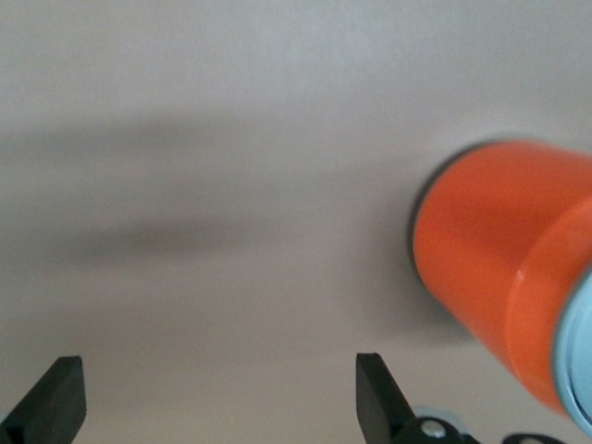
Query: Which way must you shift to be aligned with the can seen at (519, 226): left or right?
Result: The can seen at (519, 226)? right.
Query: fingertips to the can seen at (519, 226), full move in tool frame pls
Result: The fingertips will meet the can seen at (519, 226) after a gripper-frame move of 19.2 centimetres right, 2.1 centimetres up and 14.4 centimetres forward.
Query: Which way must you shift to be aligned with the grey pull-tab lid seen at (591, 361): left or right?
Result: The grey pull-tab lid seen at (591, 361)? right.
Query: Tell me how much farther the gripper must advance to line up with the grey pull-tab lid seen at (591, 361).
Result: Estimated 9.1 centimetres.
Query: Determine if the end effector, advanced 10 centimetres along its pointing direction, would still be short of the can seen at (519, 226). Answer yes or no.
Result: yes
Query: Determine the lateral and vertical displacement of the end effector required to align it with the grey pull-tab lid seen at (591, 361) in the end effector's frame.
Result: It's 20.6 centimetres right and 4.8 centimetres down in the gripper's frame.
